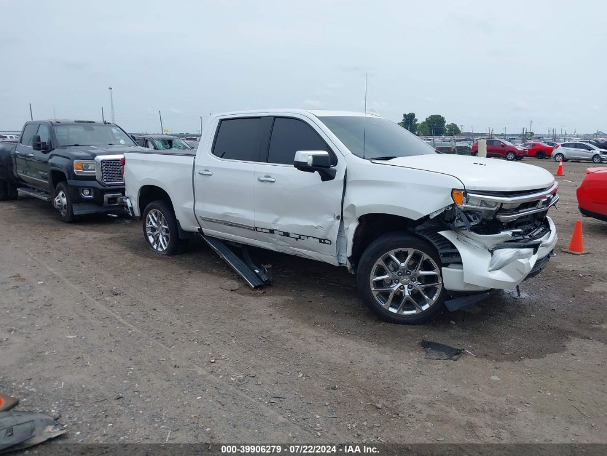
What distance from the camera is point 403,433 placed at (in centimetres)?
316

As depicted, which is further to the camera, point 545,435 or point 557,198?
point 557,198

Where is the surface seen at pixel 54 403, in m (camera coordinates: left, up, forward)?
(1.70, -1.20, 3.50)

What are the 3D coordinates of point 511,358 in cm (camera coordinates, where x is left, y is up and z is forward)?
(-170, -107, 418)

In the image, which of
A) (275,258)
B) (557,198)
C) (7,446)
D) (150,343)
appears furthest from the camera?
(275,258)

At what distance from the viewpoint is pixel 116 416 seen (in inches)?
132

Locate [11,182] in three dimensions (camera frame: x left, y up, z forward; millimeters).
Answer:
(7422, 1163, 13016)

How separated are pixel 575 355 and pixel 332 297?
239 centimetres

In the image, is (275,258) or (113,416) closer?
(113,416)

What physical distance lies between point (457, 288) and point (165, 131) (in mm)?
30347

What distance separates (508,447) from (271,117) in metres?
4.11

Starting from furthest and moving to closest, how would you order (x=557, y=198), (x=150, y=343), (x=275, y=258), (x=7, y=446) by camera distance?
1. (x=275, y=258)
2. (x=557, y=198)
3. (x=150, y=343)
4. (x=7, y=446)

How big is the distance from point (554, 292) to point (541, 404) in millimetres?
2585

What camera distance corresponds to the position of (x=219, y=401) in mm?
3525

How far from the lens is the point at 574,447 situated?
9.92 ft

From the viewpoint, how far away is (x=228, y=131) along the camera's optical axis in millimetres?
6305

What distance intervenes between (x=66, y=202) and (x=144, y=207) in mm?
2984

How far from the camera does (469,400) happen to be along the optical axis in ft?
11.6

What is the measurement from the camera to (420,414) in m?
3.38

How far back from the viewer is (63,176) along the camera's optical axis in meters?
10.0

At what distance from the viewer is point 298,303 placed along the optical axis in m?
5.45

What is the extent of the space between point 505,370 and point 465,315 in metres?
1.12

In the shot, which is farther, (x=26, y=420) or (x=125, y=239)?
(x=125, y=239)
